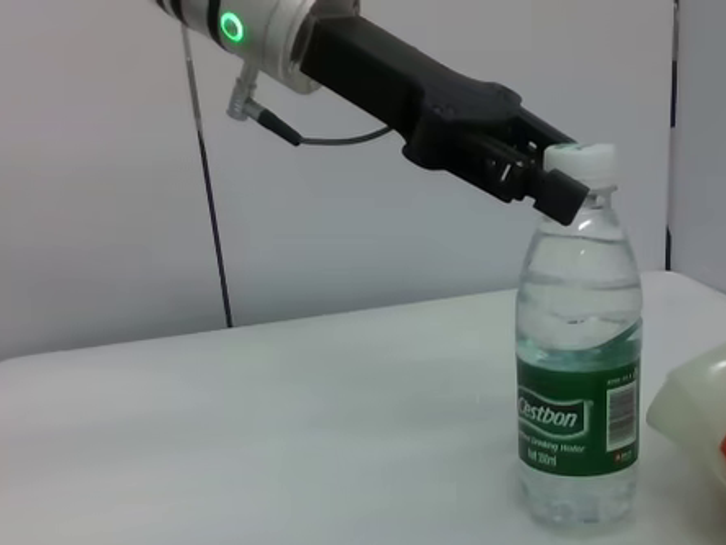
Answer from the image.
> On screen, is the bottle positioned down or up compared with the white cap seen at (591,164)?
down
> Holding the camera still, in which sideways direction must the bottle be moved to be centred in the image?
left
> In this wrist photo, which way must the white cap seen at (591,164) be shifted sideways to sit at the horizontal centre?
left
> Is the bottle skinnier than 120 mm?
Yes
